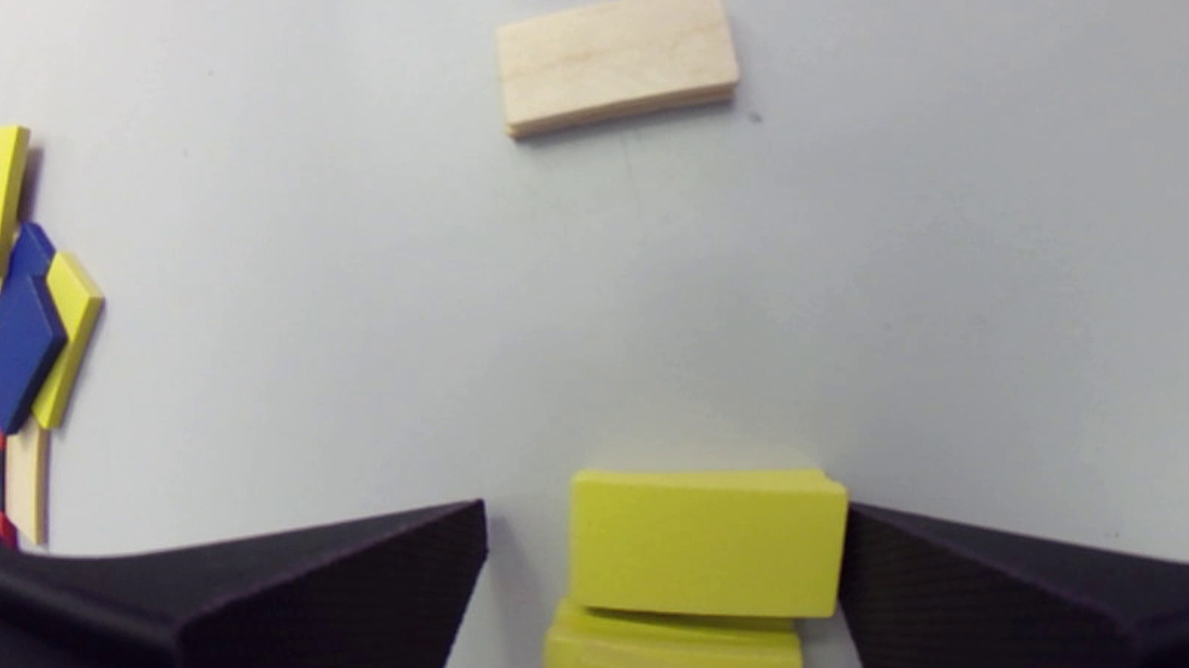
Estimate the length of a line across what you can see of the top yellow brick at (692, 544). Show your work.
True span ≈ 4.2 cm
Endpoints: (569, 544), (843, 544)
Span in pixels = 843 - 569 = 274 px
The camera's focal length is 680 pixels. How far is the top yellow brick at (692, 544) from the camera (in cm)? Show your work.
Distance = focal length · true span / span in pixels = 680 · 4.2 / 274 = 10.4 cm
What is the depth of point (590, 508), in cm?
9.9
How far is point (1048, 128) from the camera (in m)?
0.108
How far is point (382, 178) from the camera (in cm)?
11.7
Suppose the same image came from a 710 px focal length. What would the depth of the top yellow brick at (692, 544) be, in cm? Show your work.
Distance = focal length · true span / span in pixels = 710 · 4.2 / 274 = 10.9 cm
